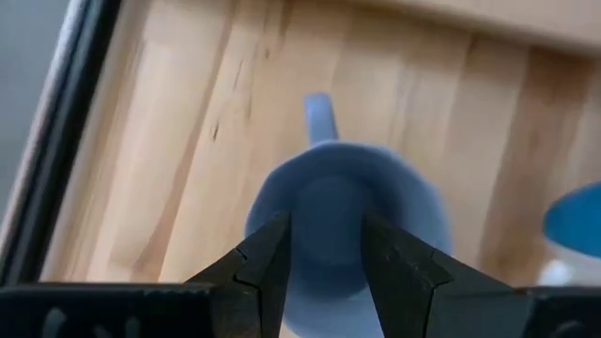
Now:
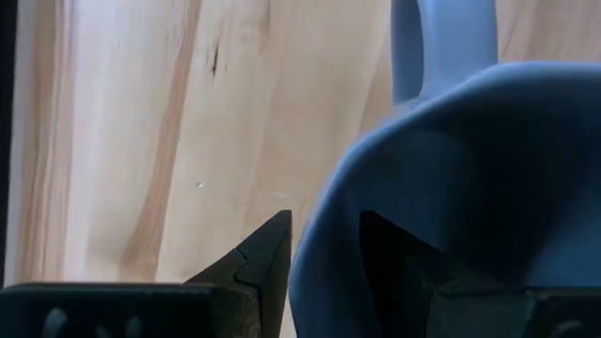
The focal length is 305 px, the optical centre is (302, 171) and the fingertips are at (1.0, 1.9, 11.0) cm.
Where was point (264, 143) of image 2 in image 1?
[243, 185]
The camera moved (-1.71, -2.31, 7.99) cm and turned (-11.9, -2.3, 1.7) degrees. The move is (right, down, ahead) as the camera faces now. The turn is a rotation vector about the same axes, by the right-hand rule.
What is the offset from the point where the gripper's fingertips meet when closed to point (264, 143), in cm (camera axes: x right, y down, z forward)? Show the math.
In image 1: (243, 185)
Lens distortion: small
Without the rotation = (243, 185) rotated by (11.9, 2.3, -1.7) degrees = (255, 123)
Parallax in y = 123 - 143 = -20 px
Pixels from centre = 123 - 171 = -48 px
Depth = (focal length * move down - pixels from centre * move ahead) / parallax = (305 * (-2.31) - (-48) * 7.99) / (-20) = (-704.55 - (-383.52)) / (-20) = -321.03 / (-20) = 16.1 cm
Right of the camera = (x - centre x) * depth / focal length = (264 - 302) * 16.1 / 305 = -2.0 cm
Down from the camera = (y - centre y) * depth / focal length = (143 - 171) * 16.1 / 305 = -1.5 cm
Offset = (right, down, depth) - fingertips = (-2.0, -1.5, 16.1) - (1.0, 1.9, 11.0) = (-3.0, -3.4, 5.1) cm
Between the fingers? no
